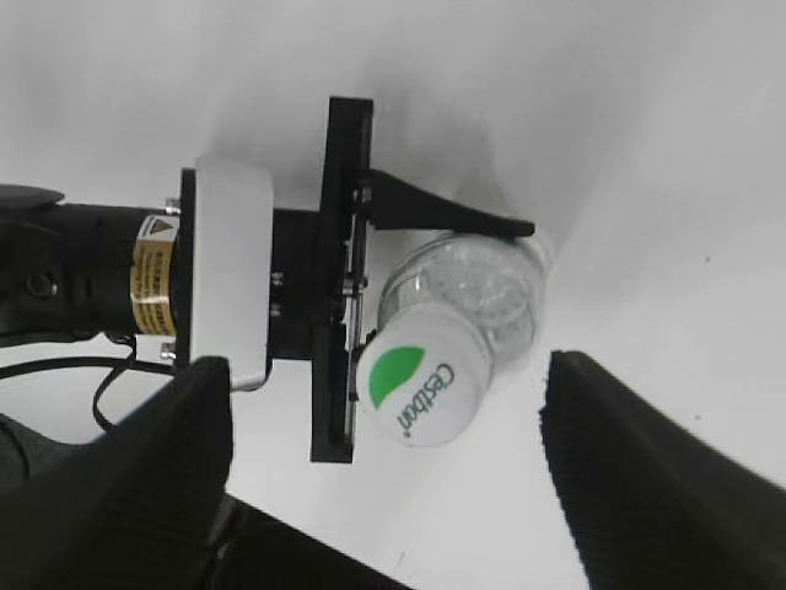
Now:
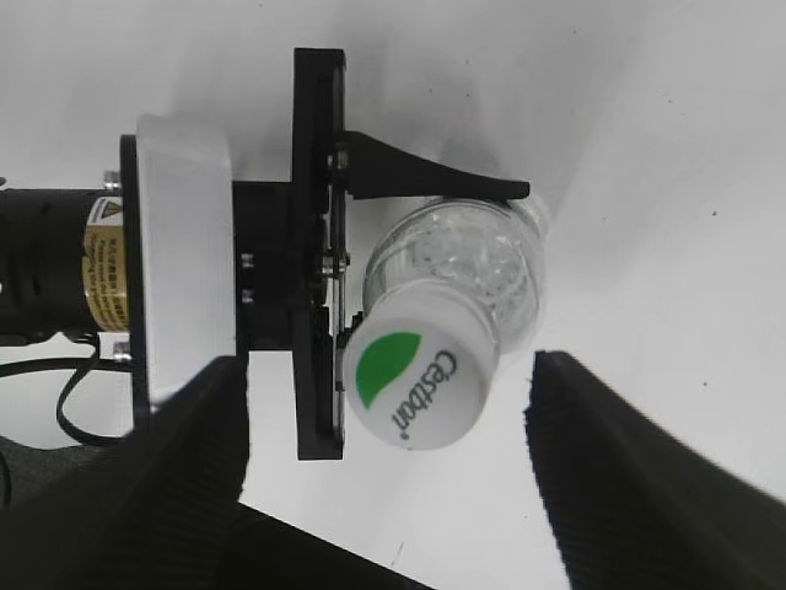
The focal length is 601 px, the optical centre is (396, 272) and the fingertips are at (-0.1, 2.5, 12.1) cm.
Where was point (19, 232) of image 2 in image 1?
[76, 241]
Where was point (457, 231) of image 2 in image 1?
[466, 262]
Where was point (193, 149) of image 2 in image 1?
[241, 181]
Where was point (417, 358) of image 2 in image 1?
[421, 369]
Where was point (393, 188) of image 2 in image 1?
[411, 221]
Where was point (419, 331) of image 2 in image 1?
[424, 346]
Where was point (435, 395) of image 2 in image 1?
[435, 400]
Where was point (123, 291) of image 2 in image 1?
[165, 300]
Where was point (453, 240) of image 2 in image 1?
[462, 269]
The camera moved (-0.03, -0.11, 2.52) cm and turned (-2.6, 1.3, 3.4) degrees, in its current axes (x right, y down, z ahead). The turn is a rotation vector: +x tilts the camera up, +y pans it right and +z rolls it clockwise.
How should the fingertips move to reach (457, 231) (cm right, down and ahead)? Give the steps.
Same point in image 1: (466, 262)
Lens distortion: small
Corrected for the turn = (466, 262) rotated by (2.6, -1.3, -3.4) degrees = (451, 231)
Parallax in x = 451 − 457 = -6 px, too small to triangulate
Estimated depth ≈ 18.8 cm
Right of the camera = (x − centre x) × depth ÷ focal length = (457 − 396) × 18.8 ÷ 601 = 1.9 cm
Down from the camera = (y − centre y) × depth ÷ focal length = (231 − 272) × 18.8 ÷ 601 = -1.3 cm
From the fingertips = (right, down, depth) − fingertips = (1.9, -1.3, 18.8) − (-0.1, 2.5, 12.1) = (2.0, -3.8, 6.7) cm
Between the fingers? no
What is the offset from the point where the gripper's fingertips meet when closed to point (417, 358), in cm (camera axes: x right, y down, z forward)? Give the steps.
Same point in image 1: (421, 369)
Lens distortion: small
Corrected for the turn = (421, 369) rotated by (2.6, -1.3, -3.4) degrees = (412, 340)
Parallax in y = 340 − 358 = -18 px
Pixels from centre = 340 − 272 = 68 px
Depth = (focal length × move down − pixels from centre × move ahead) ÷ parallax = (601 × (-0.11) − 68 × 2.52) ÷ (-18) = (-66.11 − 171.36) ÷ (-18) = -237.47 ÷ (-18) = 13.2 cm
Right of the camera = (x − centre x) × depth ÷ focal length = (417 − 396) × 13.2 ÷ 601 = 0.5 cm
Down from the camera = (y − centre y) × depth ÷ focal length = (358 − 272) × 13.2 ÷ 601 = 1.9 cm
From the fingertips = (right, down, depth) − fingertips = (0.5, 1.9, 13.2) − (-0.1, 2.5, 12.1) = (0.6, -0.6, 1.1) cm
Between the fingers? maybe
